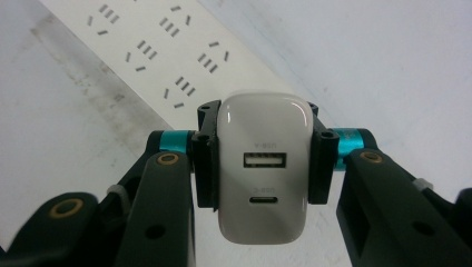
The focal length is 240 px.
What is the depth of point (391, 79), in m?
0.221
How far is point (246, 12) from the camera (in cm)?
22.0
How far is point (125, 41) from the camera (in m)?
0.188
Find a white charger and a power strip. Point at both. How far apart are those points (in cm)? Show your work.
White charger: pixel (264, 125), depth ~ 9.2 cm
Power strip: pixel (163, 42), depth ~ 18.8 cm
Gap in the image plane ~ 9.6 cm
Depth gap = 18.8 - 9.2 = 9.6 cm
Total distance = sqrt(gap in the image plane**2 + depth gap**2) = sqrt(9.6**2 + 9.6**2) = 13.6 cm
